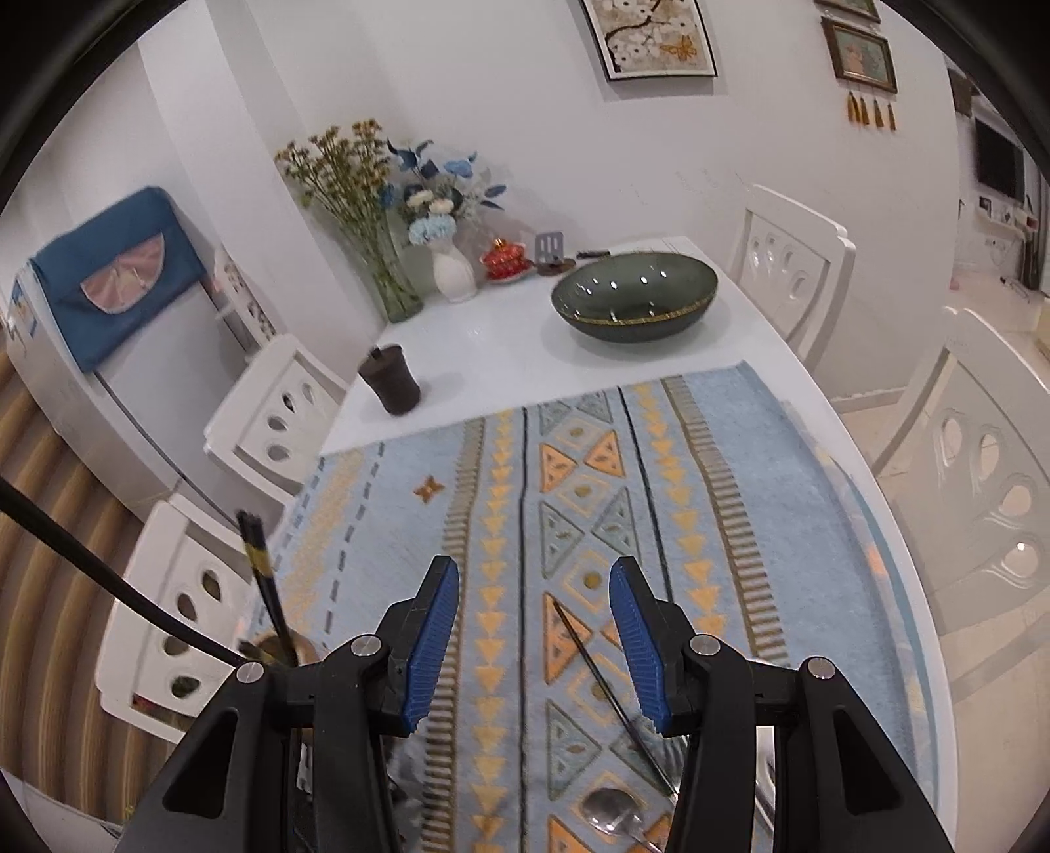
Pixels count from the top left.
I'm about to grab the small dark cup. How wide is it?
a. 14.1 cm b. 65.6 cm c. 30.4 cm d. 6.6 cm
d
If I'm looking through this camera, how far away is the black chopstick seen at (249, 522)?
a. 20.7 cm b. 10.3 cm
a
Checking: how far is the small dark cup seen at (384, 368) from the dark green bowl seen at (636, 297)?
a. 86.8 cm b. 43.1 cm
b
